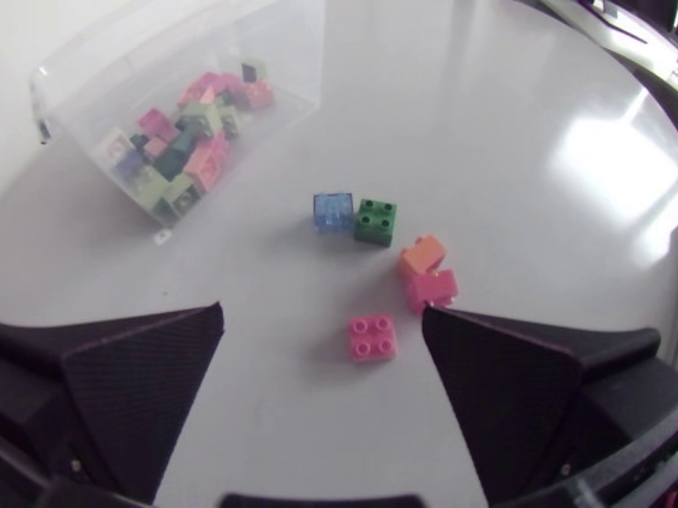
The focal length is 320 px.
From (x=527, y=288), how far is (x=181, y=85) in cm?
32.3

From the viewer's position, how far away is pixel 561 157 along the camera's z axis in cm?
31.3

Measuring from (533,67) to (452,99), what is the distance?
9.12 inches

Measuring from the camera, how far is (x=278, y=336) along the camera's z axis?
23.9 centimetres

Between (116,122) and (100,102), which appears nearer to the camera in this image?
(100,102)

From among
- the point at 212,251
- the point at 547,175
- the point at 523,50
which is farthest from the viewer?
the point at 523,50

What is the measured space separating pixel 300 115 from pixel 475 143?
20.3 cm

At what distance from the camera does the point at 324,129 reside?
1.099 ft

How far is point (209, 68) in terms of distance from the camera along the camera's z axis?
0.194 meters

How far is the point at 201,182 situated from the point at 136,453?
273mm

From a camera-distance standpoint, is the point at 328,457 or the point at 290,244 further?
the point at 290,244

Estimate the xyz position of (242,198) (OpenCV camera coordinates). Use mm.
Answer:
(-94, -54, 297)

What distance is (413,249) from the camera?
9.22 inches

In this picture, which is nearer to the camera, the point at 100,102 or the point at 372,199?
the point at 100,102

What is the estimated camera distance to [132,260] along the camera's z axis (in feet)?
0.888

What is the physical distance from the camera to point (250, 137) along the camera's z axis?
301 mm

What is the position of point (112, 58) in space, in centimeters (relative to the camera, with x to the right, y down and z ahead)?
(-23.9, -20.4, 22.8)

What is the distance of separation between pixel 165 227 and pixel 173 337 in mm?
255

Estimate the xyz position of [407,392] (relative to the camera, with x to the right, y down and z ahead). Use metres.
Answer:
(0.051, 0.103, 0.218)

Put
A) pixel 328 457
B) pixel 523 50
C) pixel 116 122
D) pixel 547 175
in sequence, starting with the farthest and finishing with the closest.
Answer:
1. pixel 523 50
2. pixel 547 175
3. pixel 328 457
4. pixel 116 122

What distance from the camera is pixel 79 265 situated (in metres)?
0.269

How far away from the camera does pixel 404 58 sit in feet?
1.322

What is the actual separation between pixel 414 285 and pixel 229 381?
0.157m
